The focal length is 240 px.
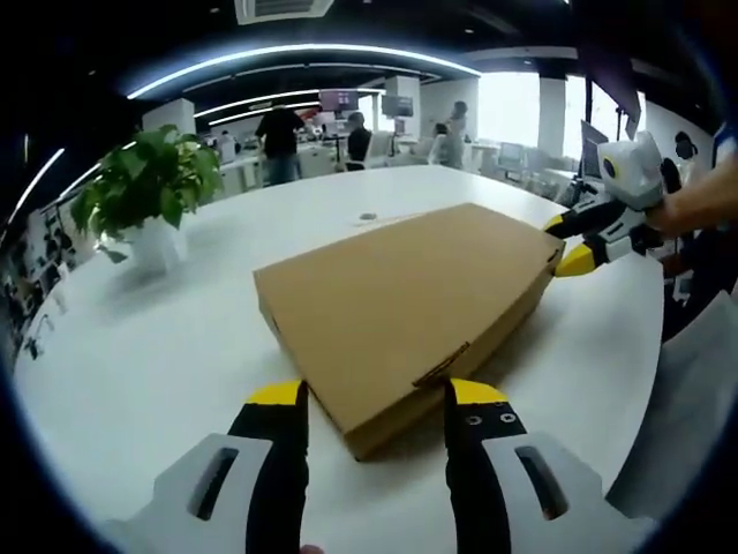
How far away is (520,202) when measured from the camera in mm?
657

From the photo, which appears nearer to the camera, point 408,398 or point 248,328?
point 408,398

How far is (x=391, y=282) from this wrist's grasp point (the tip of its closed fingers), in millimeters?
60

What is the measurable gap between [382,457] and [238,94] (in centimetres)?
686.4

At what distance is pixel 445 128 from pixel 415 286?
3377 millimetres

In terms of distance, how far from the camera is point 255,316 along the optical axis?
10.71 inches

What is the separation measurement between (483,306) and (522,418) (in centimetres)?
12.0

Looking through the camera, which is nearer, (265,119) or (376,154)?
(265,119)

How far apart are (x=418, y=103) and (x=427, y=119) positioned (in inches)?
20.90

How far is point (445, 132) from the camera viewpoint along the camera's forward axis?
2.775 metres

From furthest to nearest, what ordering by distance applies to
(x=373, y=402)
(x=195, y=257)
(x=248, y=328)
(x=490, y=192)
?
(x=490, y=192) > (x=195, y=257) > (x=248, y=328) > (x=373, y=402)

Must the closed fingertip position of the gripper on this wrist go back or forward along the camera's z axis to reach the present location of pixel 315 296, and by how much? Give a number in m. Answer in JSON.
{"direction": "forward", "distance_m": 0.027}

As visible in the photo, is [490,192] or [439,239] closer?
[439,239]

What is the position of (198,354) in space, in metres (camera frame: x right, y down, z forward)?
(-0.207, 0.092, 0.215)

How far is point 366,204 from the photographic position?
60.5 centimetres

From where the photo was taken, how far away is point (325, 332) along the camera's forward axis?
0.125 metres

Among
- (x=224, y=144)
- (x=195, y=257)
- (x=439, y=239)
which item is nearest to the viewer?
(x=439, y=239)

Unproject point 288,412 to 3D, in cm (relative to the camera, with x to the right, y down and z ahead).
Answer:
(-3.5, 5.5, 8.1)

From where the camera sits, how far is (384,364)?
0.355 feet

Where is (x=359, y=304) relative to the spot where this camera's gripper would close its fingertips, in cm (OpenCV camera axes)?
(-0.8, -3.3, 1.9)

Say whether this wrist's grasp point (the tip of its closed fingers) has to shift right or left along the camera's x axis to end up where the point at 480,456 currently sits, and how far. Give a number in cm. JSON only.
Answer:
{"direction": "right", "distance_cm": 3.3}

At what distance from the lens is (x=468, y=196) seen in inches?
26.60

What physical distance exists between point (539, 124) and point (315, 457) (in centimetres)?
542.9

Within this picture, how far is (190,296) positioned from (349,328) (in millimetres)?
337

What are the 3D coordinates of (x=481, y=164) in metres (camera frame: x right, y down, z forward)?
(2.077, -2.216, 4.218)

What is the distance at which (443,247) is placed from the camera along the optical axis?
0.200 m

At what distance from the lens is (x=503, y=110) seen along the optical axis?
3.779 m
